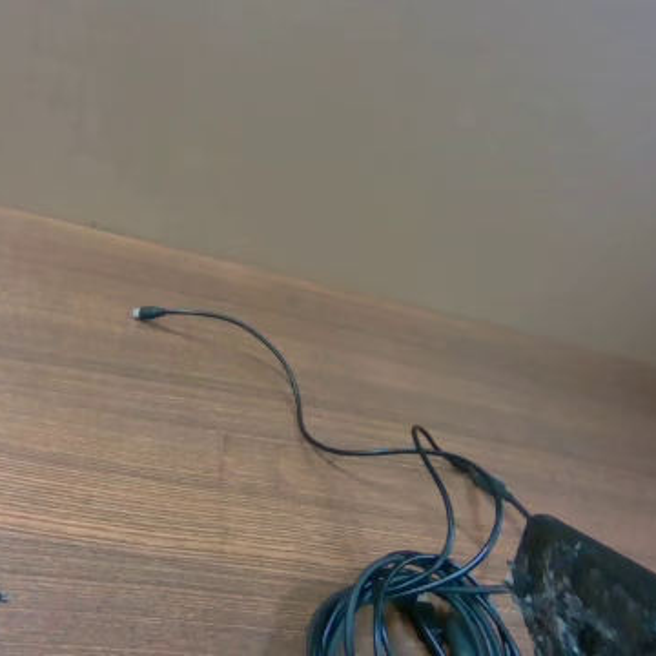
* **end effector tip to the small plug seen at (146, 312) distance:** 0.396 m
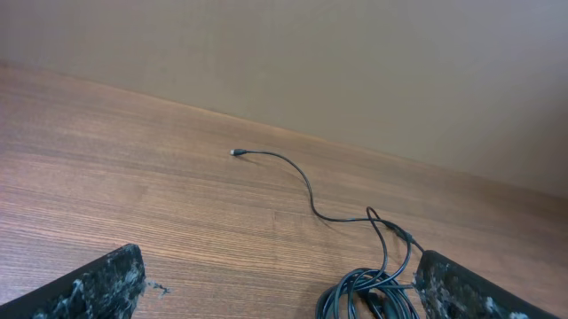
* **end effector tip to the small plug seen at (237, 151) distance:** 0.397 m
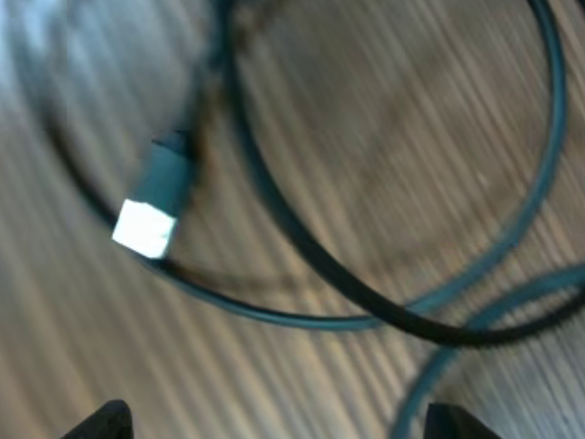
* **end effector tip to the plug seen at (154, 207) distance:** 0.082 m
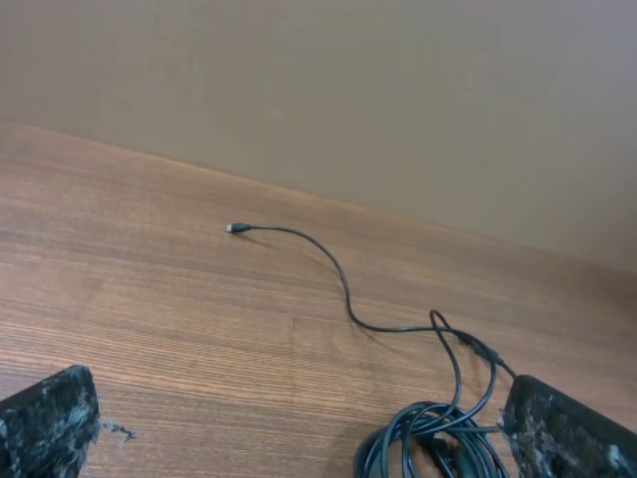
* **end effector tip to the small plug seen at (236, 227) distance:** 0.397 m
